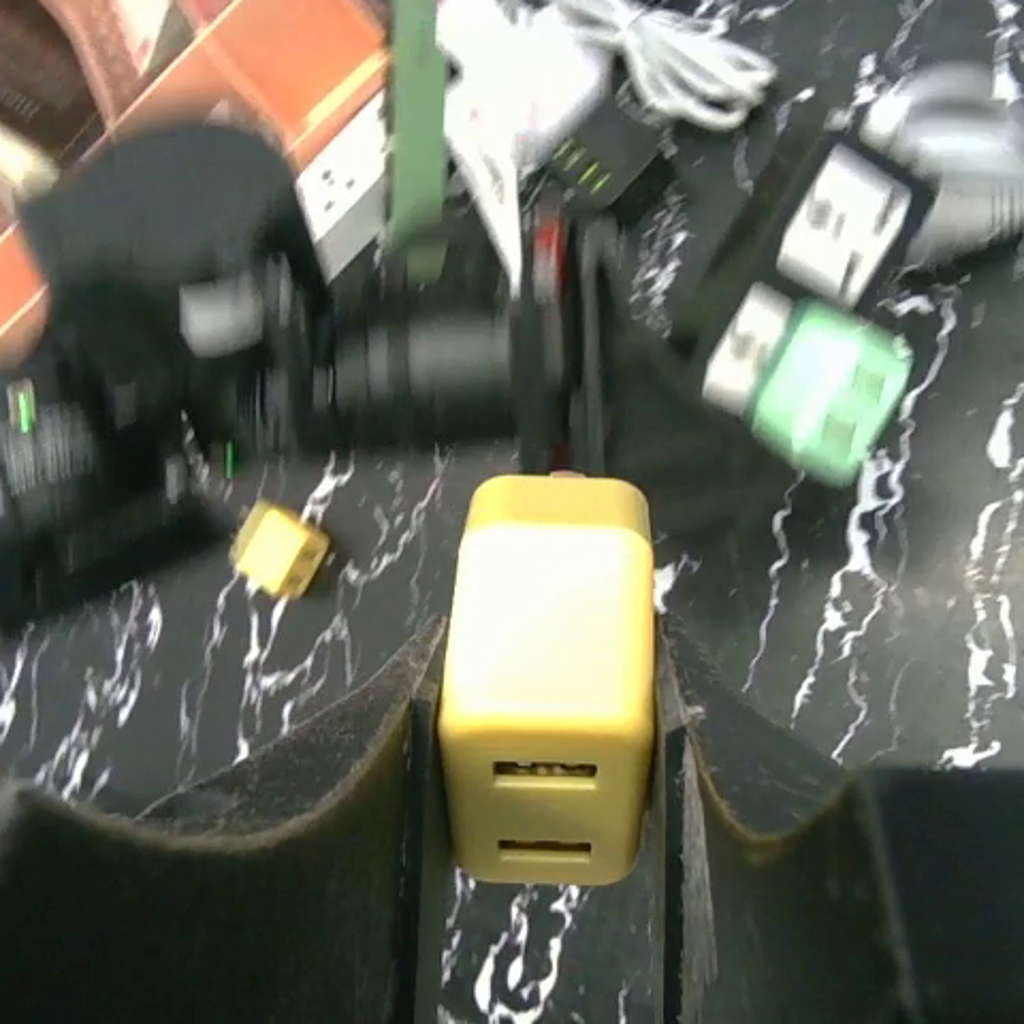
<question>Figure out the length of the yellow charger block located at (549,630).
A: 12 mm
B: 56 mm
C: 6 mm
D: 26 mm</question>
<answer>B</answer>
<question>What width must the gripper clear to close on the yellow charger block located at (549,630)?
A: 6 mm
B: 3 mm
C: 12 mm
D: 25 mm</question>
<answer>D</answer>
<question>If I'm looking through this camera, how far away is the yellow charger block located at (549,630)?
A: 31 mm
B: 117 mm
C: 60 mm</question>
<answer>B</answer>
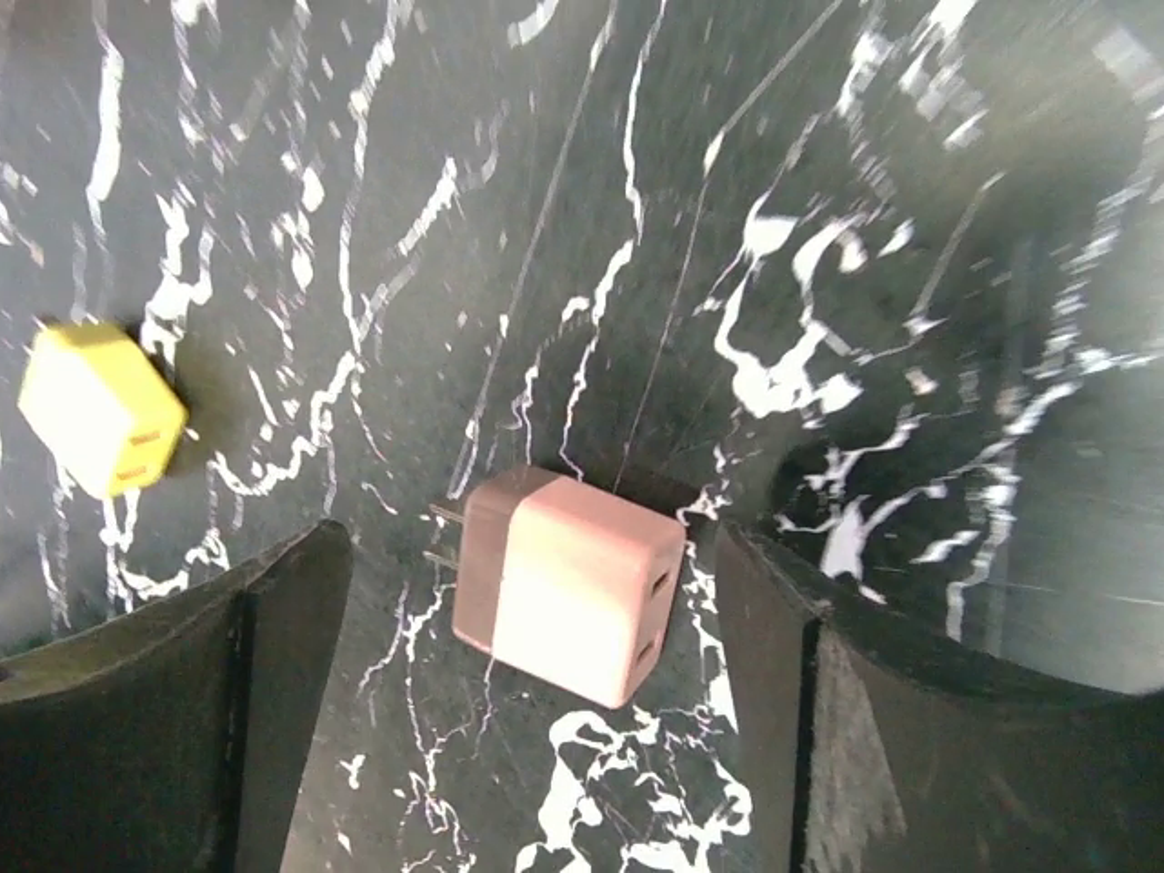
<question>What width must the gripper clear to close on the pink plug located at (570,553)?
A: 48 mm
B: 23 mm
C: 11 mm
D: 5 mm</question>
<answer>A</answer>
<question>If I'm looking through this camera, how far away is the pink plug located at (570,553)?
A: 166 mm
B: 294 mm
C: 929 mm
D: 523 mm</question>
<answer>A</answer>
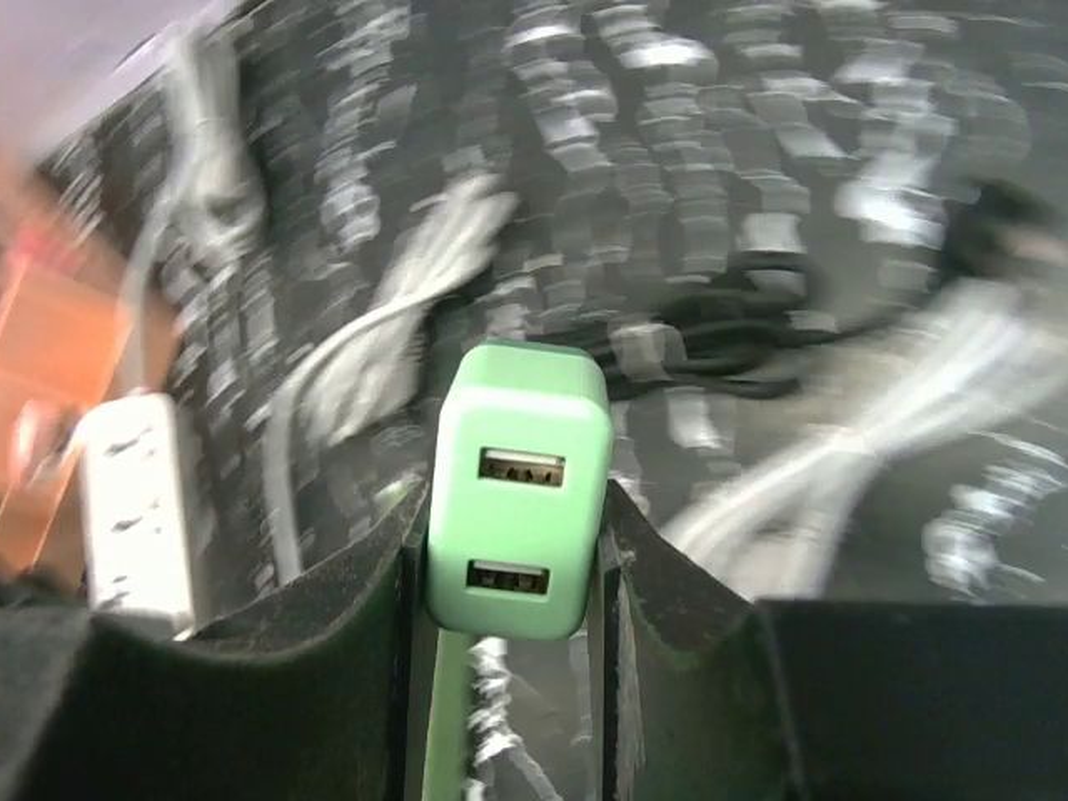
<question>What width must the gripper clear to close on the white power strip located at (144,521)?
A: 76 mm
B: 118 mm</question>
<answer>A</answer>
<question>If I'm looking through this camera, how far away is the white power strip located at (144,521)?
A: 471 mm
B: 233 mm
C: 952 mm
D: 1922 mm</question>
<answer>A</answer>
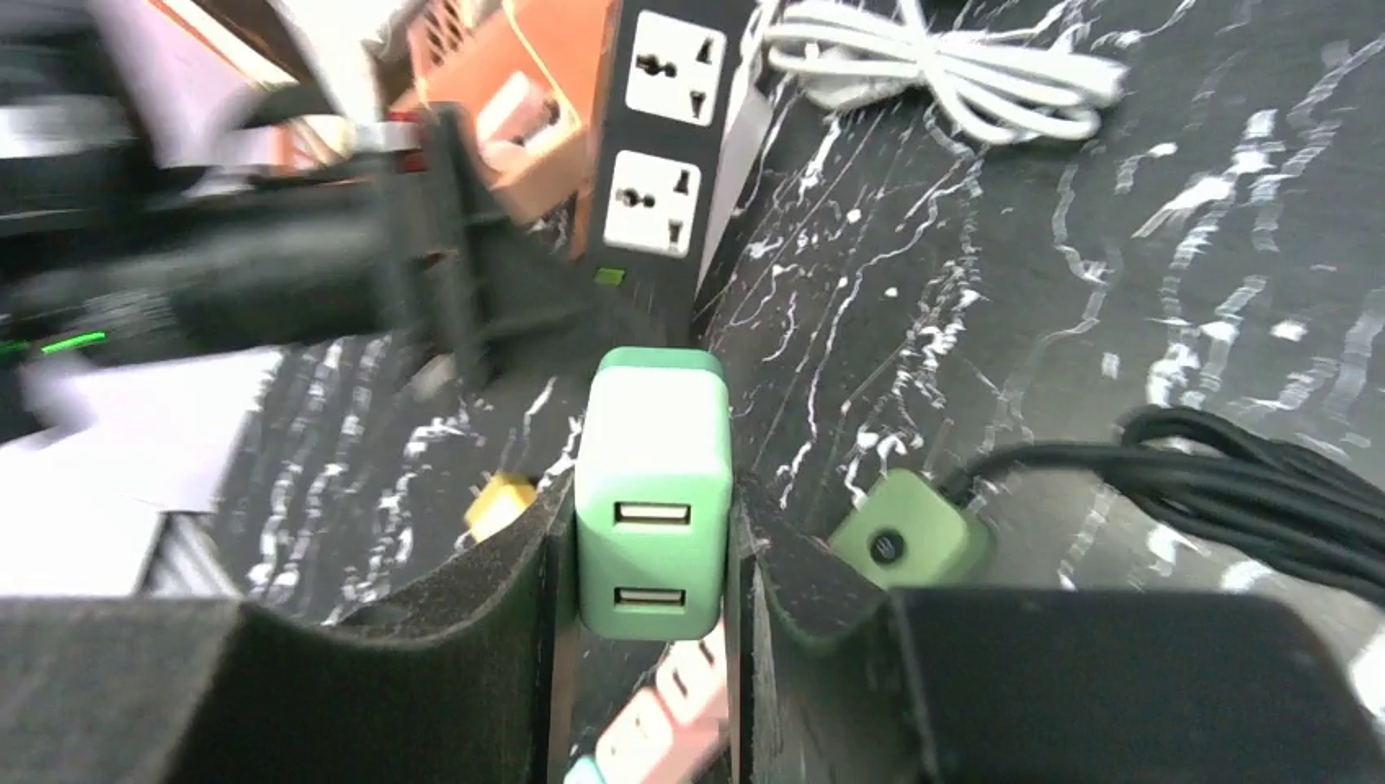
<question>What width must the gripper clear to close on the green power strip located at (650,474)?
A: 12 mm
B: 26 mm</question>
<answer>B</answer>
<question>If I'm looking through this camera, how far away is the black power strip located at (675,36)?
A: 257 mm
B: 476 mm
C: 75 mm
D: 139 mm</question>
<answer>A</answer>
